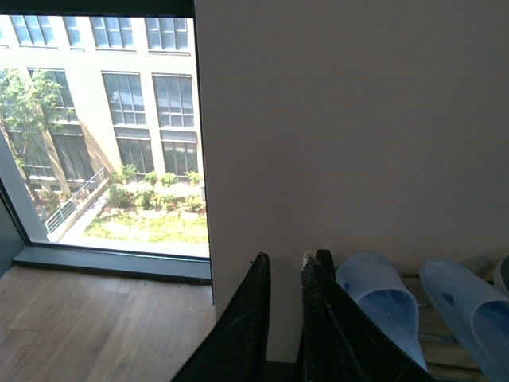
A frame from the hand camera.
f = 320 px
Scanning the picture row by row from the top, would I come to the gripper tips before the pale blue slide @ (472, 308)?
yes

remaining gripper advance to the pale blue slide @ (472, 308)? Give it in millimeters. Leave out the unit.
194

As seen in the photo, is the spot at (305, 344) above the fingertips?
no

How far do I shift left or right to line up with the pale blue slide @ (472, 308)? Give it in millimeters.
right by 267

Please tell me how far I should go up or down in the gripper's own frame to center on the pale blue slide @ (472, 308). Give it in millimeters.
down by 251

